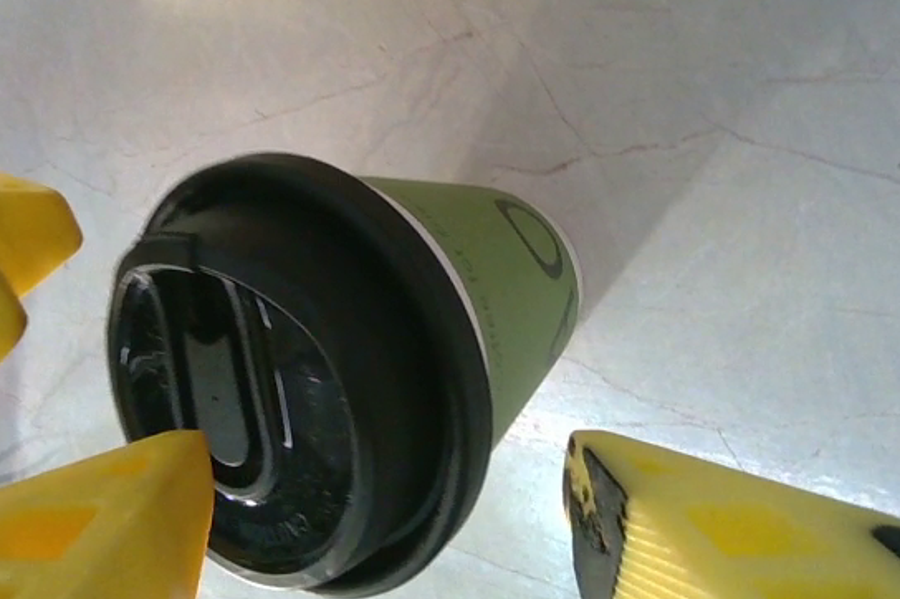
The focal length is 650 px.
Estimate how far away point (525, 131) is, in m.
0.210
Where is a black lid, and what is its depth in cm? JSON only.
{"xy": [268, 328], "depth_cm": 11.1}
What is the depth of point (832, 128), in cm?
16.5
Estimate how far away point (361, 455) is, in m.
0.100
